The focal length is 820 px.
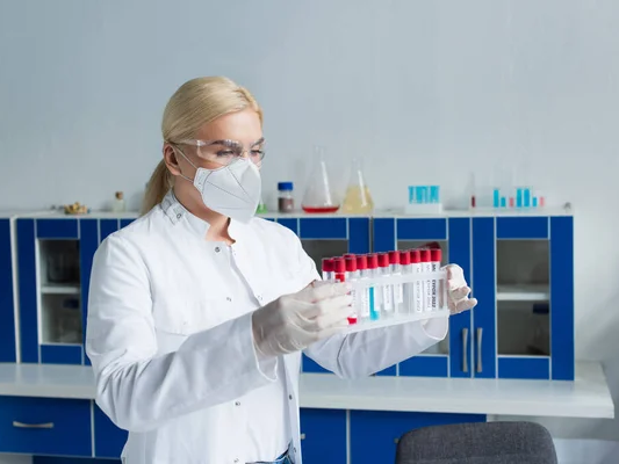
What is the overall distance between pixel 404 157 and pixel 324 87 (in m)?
0.41

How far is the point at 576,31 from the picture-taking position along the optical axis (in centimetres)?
297

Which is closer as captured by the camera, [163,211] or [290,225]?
[163,211]

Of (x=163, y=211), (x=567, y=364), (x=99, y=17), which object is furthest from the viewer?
(x=99, y=17)

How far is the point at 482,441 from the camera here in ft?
6.32

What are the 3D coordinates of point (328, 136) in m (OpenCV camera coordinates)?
(0.07, -0.37, 3.16)

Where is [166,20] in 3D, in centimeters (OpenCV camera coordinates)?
(-57, -84, 326)

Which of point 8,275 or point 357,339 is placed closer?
point 357,339

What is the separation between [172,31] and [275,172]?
2.28 feet

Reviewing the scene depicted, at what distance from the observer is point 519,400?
260 cm

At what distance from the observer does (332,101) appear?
3.15 m

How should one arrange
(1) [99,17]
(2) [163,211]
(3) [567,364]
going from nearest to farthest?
(2) [163,211] → (3) [567,364] → (1) [99,17]

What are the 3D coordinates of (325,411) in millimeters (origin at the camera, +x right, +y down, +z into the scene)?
(54, 601, 2760)

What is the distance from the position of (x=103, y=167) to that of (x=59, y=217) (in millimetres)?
347

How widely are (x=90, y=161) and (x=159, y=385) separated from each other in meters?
2.24

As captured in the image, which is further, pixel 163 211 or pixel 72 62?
pixel 72 62

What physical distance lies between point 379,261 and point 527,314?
4.72 ft

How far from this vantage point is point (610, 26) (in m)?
2.95

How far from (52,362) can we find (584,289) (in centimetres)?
201

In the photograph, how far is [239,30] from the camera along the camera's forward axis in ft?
10.5

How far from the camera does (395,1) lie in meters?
3.08

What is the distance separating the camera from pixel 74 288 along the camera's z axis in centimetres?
309

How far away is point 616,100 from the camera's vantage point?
9.73 ft
